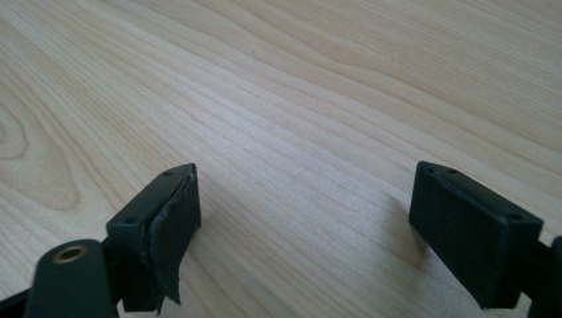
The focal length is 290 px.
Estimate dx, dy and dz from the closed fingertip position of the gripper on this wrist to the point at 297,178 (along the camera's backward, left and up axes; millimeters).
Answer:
(-1, 2, -1)

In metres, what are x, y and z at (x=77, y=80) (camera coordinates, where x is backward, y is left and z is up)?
(-0.138, 0.098, 0.038)

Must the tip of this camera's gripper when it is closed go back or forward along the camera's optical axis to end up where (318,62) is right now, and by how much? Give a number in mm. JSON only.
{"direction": "forward", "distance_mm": 32}

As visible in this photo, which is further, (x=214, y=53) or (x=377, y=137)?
(x=214, y=53)

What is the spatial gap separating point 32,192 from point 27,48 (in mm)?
88

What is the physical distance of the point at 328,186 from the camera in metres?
0.11

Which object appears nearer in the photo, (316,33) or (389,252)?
(389,252)

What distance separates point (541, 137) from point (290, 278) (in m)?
0.12

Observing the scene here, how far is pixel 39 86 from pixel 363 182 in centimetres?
15.6

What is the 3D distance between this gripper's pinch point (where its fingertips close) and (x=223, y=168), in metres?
0.03

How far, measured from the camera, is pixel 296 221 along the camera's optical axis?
0.10 meters

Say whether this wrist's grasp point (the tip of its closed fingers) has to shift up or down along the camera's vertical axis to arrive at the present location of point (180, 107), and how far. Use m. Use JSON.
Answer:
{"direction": "up", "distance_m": 0.030}

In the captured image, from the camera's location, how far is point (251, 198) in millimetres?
110

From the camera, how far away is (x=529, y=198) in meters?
0.11

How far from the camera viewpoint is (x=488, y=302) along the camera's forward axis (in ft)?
0.21

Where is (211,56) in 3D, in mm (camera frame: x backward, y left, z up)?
(-146, 35, 52)

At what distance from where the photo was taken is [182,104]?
0.432 ft

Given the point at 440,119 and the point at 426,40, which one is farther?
the point at 426,40

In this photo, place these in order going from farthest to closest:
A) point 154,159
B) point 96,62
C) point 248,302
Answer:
point 96,62 → point 154,159 → point 248,302

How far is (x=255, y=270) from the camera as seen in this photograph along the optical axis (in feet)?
0.32

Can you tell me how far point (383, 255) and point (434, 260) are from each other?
17 millimetres

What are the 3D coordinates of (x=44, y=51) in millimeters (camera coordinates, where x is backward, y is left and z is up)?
(-148, 122, 56)

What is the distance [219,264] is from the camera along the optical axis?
9.8 cm

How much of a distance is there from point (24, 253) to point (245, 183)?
8.1 cm

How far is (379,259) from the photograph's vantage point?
0.10 metres

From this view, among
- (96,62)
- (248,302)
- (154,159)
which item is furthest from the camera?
(96,62)

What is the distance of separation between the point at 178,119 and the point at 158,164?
0.075 ft
